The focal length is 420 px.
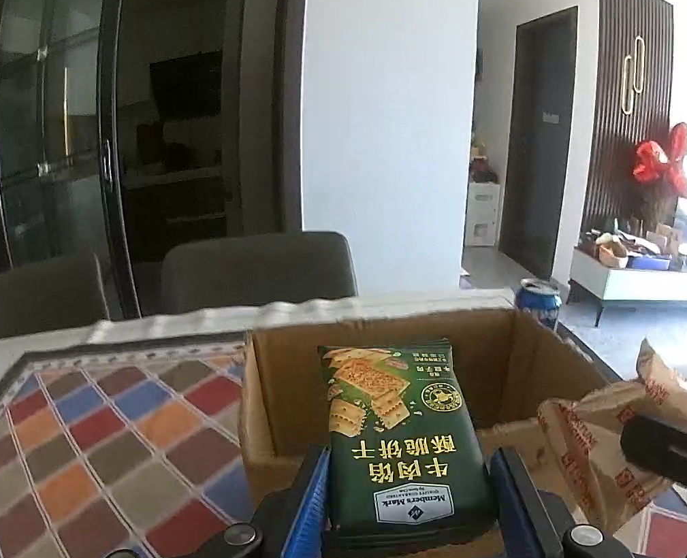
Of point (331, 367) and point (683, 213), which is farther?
point (683, 213)

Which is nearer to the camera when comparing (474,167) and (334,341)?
(334,341)

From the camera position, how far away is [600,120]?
2095mm

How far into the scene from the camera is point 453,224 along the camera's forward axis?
153.4 centimetres

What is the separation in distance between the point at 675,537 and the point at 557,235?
2.85 m

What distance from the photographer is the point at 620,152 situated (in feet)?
7.06

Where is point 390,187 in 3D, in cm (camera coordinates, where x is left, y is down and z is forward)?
(-15.8, -32.7, 145.9)

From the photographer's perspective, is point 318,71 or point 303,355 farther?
point 318,71

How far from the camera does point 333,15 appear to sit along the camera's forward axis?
1.22 meters

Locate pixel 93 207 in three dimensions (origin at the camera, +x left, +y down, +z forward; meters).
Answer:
(1.844, -0.590, 2.668)

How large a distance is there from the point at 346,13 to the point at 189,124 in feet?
7.92

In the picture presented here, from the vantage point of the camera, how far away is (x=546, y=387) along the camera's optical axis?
11.85 inches

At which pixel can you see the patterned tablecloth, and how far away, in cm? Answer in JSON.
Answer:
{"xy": [77, 466], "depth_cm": 36.6}

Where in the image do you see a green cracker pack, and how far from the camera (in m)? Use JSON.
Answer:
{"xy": [400, 432], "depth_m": 0.114}

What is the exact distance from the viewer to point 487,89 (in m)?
3.55

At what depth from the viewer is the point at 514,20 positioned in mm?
2919

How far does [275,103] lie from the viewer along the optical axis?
1.39m

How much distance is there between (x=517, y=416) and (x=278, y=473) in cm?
25.3

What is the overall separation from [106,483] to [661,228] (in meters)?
2.98

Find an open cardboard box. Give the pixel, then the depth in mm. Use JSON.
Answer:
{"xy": [281, 391], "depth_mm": 334}
